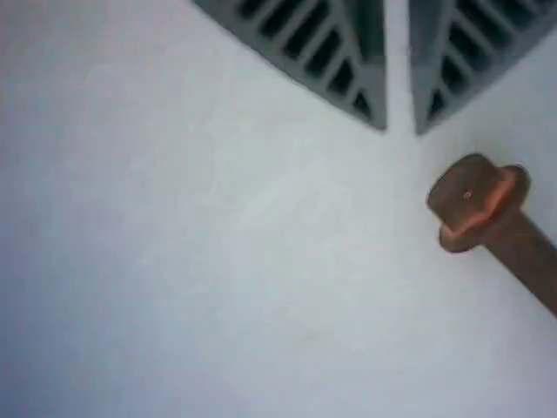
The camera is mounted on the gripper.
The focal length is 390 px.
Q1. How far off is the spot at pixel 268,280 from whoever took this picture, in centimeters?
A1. 16.2 cm

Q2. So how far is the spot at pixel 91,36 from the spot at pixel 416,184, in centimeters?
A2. 16.7 cm

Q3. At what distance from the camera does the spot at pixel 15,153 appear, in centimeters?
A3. 17.1 cm

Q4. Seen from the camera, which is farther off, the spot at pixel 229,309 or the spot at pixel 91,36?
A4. The spot at pixel 91,36

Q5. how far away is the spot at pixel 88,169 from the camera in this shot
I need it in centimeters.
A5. 17.1 cm

